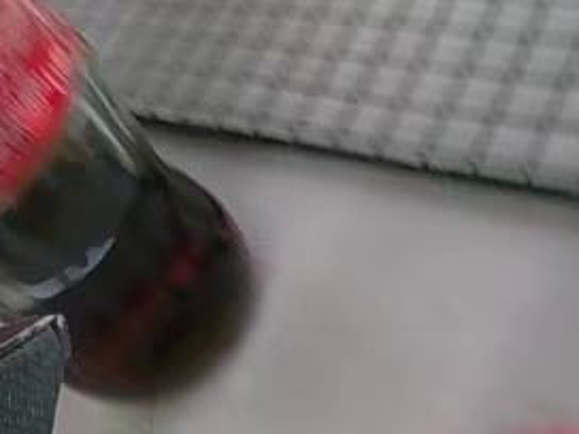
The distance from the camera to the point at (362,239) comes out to 19.2 centimeters.
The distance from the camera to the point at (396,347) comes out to 17.4 centimeters.
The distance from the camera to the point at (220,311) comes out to 19.2 centimeters.
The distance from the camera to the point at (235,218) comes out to 20.9 centimeters.
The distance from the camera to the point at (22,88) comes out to 14.0 centimeters.
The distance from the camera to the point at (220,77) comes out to 24.6 centimeters.
